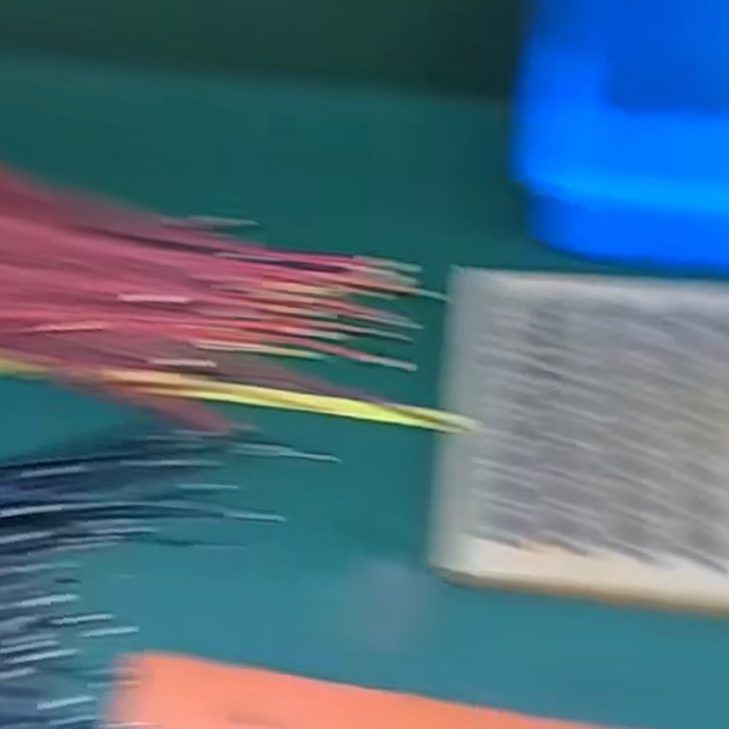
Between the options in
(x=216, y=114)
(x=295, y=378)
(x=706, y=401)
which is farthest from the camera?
(x=216, y=114)

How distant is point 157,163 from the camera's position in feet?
2.34

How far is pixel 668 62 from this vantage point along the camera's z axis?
0.68 metres

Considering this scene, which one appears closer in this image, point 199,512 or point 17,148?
point 199,512

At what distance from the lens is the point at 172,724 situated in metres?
0.45

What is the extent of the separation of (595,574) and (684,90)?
37.9 cm

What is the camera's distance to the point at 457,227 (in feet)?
2.54

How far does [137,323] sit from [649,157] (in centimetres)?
36.5

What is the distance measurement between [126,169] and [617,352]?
1.219ft

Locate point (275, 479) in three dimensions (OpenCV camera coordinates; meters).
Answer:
(-0.047, 0.061, 0.519)

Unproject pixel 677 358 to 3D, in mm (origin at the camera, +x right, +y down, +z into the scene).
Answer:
(161, -3, 511)

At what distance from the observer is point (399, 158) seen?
2.524 ft

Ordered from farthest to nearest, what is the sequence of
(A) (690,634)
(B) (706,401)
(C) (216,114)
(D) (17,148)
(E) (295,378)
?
(C) (216,114)
(D) (17,148)
(E) (295,378)
(B) (706,401)
(A) (690,634)

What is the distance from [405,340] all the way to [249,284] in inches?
3.83

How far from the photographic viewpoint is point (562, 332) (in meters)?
0.52

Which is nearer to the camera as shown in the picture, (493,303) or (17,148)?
(493,303)

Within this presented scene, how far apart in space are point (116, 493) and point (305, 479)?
99 millimetres

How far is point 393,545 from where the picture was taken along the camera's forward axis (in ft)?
1.59

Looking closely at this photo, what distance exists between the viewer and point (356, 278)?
578 mm

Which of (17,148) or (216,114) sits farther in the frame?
(216,114)

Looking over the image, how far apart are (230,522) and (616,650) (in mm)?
201

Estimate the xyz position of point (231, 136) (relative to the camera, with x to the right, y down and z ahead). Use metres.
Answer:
(-0.098, -0.168, 0.743)

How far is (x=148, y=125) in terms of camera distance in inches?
28.09
